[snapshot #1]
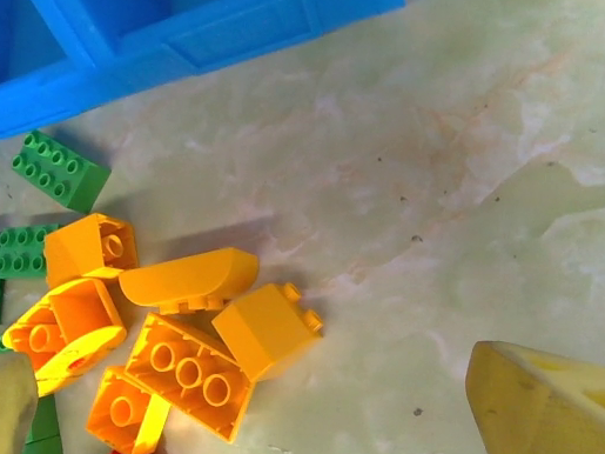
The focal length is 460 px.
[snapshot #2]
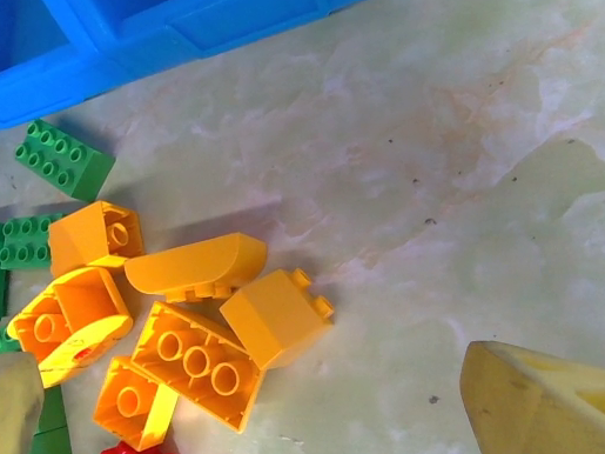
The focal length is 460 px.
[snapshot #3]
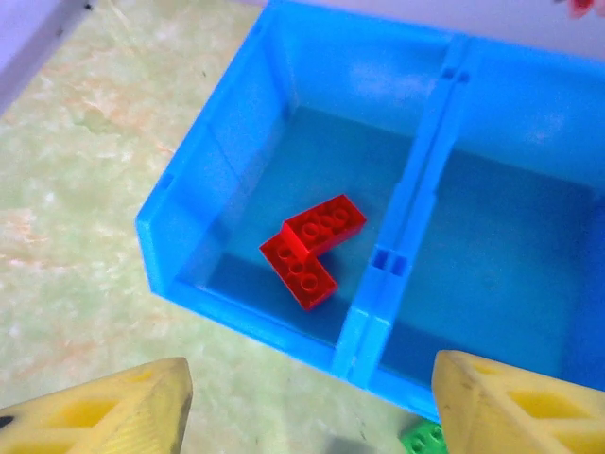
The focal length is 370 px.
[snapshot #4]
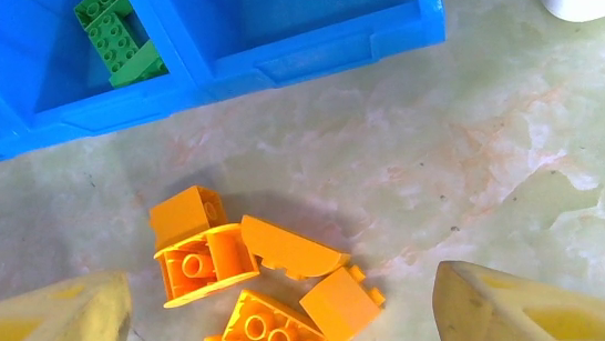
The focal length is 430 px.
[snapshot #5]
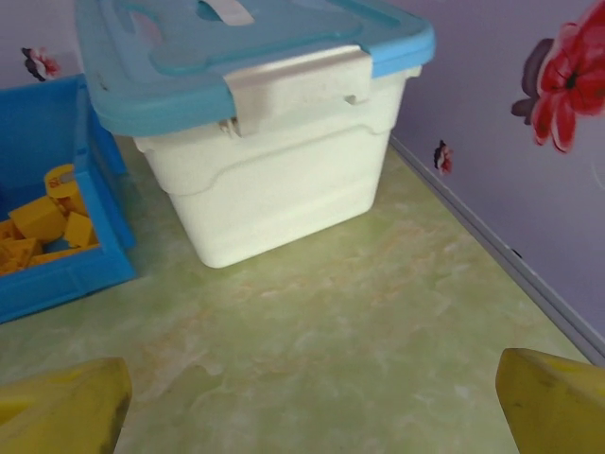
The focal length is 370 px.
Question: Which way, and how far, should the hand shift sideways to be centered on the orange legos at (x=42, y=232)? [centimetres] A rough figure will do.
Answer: left 26

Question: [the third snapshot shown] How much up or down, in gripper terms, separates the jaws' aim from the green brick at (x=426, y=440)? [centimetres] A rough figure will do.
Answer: down 16

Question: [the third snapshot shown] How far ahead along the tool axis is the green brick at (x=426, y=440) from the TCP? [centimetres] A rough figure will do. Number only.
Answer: 9

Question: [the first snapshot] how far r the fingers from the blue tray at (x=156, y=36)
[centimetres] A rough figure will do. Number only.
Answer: 18

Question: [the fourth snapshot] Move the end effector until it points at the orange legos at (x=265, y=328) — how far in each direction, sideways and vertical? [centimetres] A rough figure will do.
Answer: left 1, down 14

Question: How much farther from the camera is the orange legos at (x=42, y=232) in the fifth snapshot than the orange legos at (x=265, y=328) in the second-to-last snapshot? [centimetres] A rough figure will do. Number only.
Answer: 12

